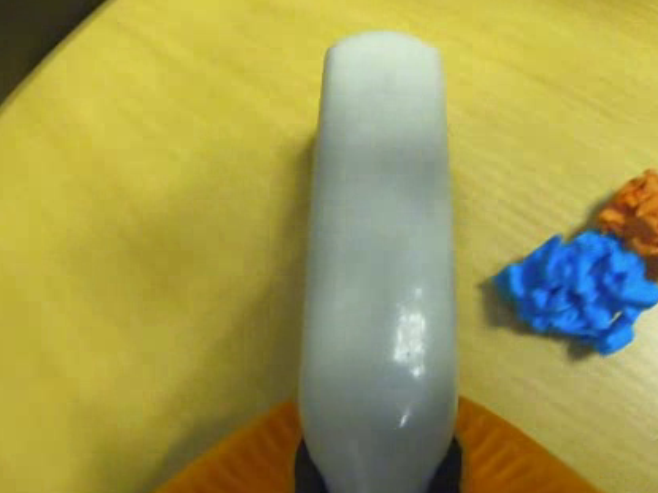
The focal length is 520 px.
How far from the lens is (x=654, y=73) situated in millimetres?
164

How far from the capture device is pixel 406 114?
131 mm

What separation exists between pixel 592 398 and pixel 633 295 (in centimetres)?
4.1

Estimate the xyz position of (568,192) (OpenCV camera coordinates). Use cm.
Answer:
(8.3, -1.9, 16.2)

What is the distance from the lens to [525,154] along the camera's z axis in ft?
0.56

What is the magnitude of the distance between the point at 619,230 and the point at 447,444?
0.304 feet

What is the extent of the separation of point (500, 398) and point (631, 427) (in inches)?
1.82

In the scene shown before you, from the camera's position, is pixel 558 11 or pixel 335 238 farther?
pixel 558 11

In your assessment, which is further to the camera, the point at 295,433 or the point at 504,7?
the point at 504,7

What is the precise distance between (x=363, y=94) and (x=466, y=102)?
66 mm

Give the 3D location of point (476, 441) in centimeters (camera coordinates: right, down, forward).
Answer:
(3.4, 5.5, 11.2)

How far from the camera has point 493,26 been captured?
0.19 metres

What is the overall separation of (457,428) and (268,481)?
1.91 inches

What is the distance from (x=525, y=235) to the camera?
16.2 cm

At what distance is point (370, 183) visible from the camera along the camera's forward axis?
12.4 centimetres

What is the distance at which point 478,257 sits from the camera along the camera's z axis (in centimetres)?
16.4

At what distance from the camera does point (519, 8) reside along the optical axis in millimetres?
188

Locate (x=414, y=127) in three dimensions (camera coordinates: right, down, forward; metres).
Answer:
(0.023, -0.036, 0.130)

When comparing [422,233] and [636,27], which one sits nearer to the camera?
[422,233]

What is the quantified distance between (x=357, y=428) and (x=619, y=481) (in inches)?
3.90

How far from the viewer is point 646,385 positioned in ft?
0.45
